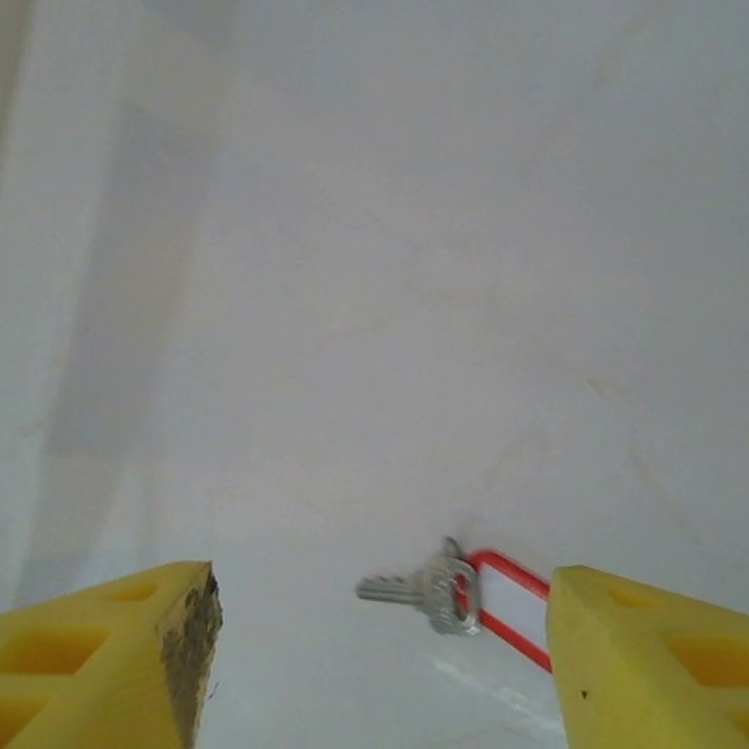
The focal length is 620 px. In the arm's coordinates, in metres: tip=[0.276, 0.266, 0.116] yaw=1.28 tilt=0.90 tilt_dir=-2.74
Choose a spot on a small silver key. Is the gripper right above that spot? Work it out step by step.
Small silver key: at (431, 589)
Going straight down, the gripper lands at: (611, 546)
Gap right in the image ≈ -0.061 m
Gap up in the image ≈ -0.018 m
Image right, in the arm's axes = (cos(yaw), sin(yaw)) = (cos(1.28), sin(1.28)) = (0.287, 0.958)
Image up, in the arm's axes = (-sin(yaw), cos(yaw)) = (-0.958, 0.287)
Move = gap right × image right + gap up × image up = -0.061 × (0.287, 0.958) + (-0.018) × (-0.958, 0.287) = (0.000, -0.064) m
New position = tip + move = (0.276, 0.266) + (0.000, -0.064) = (0.276, 0.202) m
Distance to move = √(0.000² + (-0.064)²) = 0.064 m
Lined up (within 0.02 m)? 0.064 ≥ 0.02, so no
